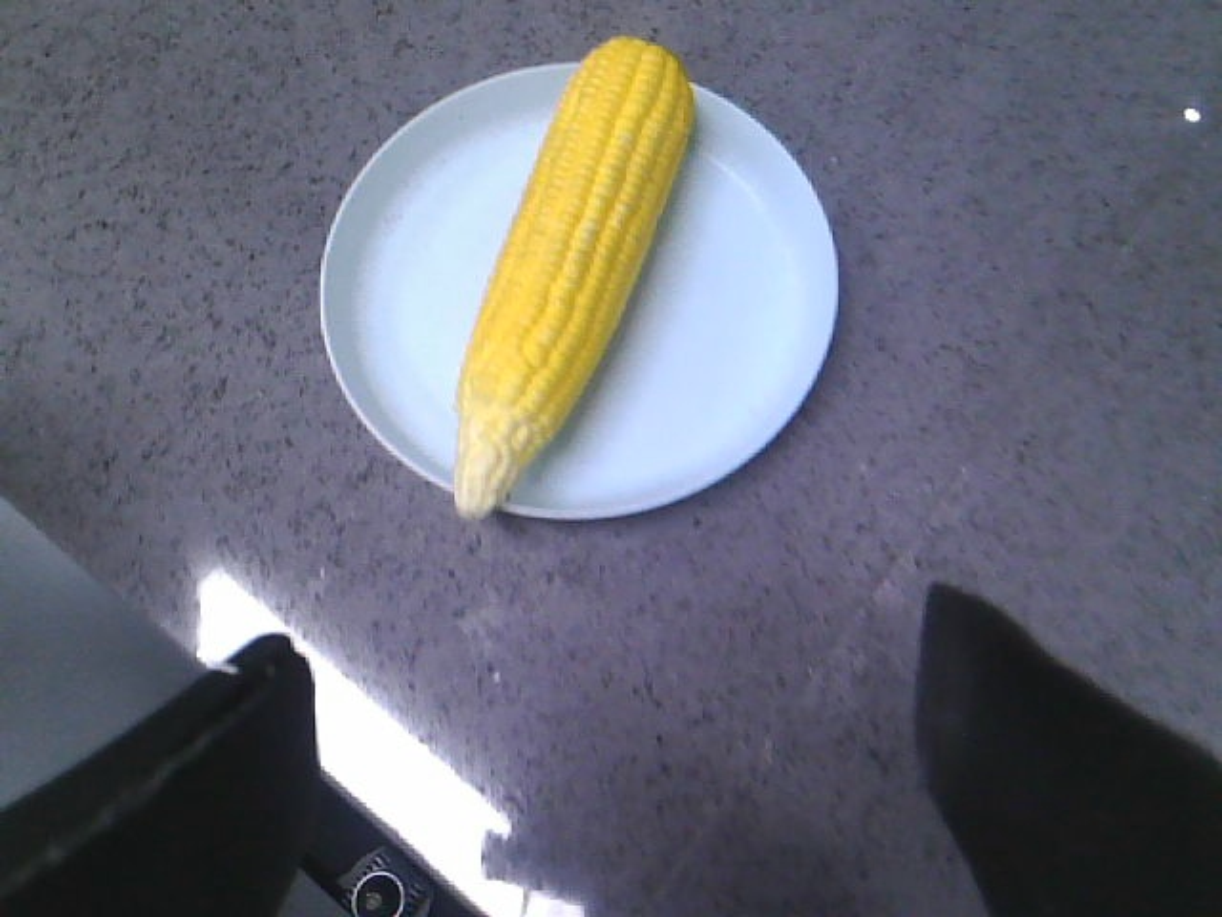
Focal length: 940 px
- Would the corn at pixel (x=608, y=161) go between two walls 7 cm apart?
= yep
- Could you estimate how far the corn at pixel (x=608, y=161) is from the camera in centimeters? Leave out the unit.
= 31.7
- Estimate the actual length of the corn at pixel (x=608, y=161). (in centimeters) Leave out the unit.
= 17.8
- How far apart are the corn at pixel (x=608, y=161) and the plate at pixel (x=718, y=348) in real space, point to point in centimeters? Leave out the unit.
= 7.9
